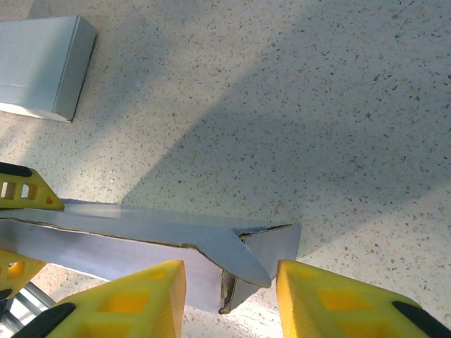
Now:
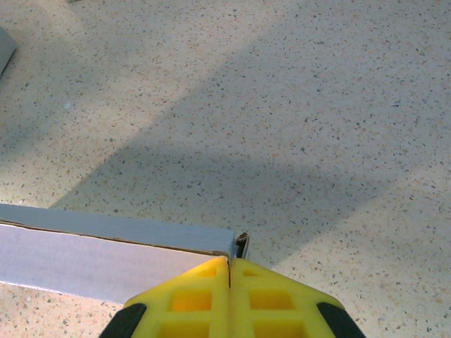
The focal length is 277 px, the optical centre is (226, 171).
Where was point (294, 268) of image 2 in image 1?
[346, 248]
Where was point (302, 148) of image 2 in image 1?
[368, 114]
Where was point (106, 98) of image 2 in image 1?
[168, 72]
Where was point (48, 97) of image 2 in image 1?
[123, 77]
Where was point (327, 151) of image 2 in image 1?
[400, 116]
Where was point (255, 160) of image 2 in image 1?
[311, 130]
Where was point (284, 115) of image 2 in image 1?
[348, 74]
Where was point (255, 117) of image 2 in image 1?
[313, 80]
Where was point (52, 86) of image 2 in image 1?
[125, 66]
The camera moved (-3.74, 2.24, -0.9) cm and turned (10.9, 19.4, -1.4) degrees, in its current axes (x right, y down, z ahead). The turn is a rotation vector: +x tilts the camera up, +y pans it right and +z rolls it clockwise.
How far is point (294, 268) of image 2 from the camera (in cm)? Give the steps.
In image 1: (346, 248)
Lens distortion: small
Without the rotation = (346, 248) rotated by (-10.9, -19.4, 1.4) degrees = (247, 302)
Disparity in x = 247 - 294 = -47 px
Pixels from centre = 247 - 226 = 21 px
Depth = (focal length * move right - pixels from centre * move ahead) / disparity = (277 * (-3.74) - 21 * (-0.9)) / (-47) = (-1035.98 - (-18.9)) / (-47) = -1017.08 / (-47) = 21.6 cm
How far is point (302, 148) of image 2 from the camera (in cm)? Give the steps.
In image 1: (368, 114)
Lens distortion: small
Without the rotation = (368, 114) rotated by (-10.9, -19.4, 1.4) degrees = (263, 173)
Disparity in x = 263 - 302 = -39 px
Pixels from centre = 263 - 226 = 37 px
Depth = (focal length * move right - pixels from centre * move ahead) / disparity = (277 * (-3.74) - 37 * (-0.9)) / (-39) = (-1035.98 - (-33.3)) / (-39) = -1002.68 / (-39) = 25.7 cm
